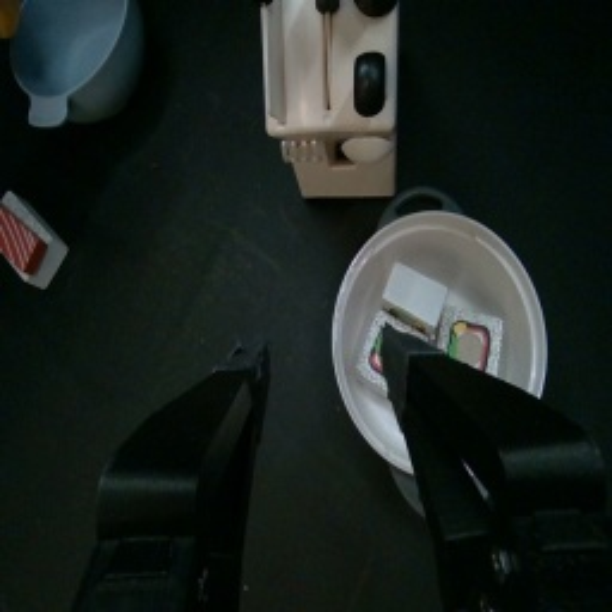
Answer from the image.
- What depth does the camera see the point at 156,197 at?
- I'd say 40.3 cm.
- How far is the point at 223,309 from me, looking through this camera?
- 36.0 cm from the camera.
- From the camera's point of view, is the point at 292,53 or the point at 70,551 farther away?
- The more distant is the point at 70,551.
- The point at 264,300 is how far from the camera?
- Roughly 35.2 cm from the viewpoint.
